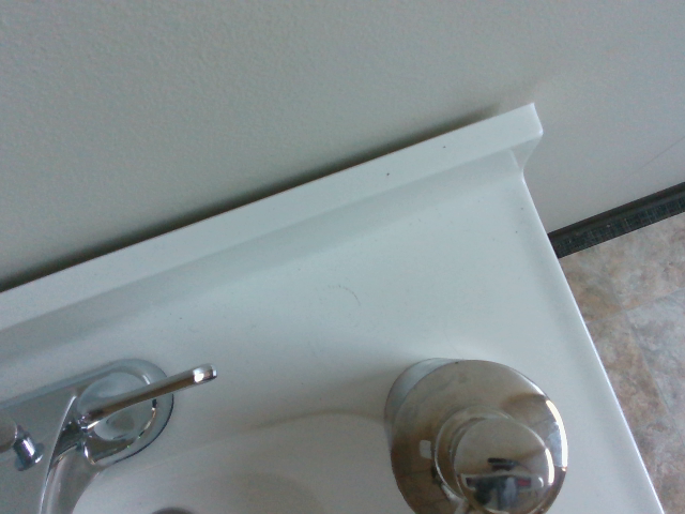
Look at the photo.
From this vantage point, how far off is the surface at (549, 434)?
Answer:
232 millimetres
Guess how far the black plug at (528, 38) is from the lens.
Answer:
no black plug visible
Where in the image can you see the chrome faucet?
Answer:
(86, 411)
What's the camera's distance to the surface at (215, 233)?
Answer:
322 millimetres
